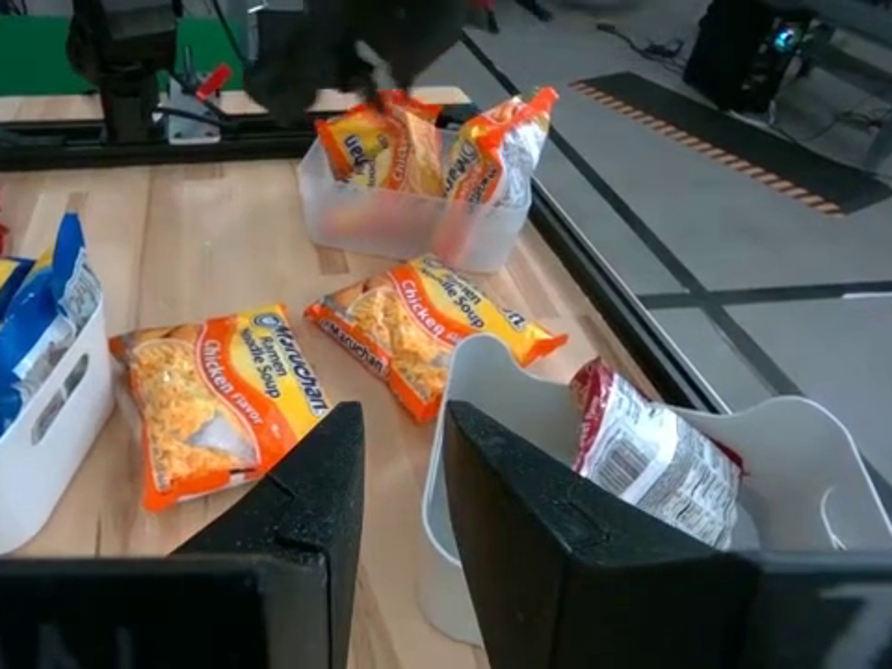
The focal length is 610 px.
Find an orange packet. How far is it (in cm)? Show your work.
Position in the image: (381, 145)
Endpoints: (322, 144), (439, 144)
Size in pixels = 439 - 322 = 117 px
Real size ~ 9.9 cm
Depth = focal length * real size / size in pixels = 610 * 9.9 / 117 = 51.6 cm
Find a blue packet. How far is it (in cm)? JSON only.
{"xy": [0, 368], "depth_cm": 24.6}
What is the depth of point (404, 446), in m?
0.371
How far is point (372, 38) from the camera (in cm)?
36.7
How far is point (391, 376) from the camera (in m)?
0.393
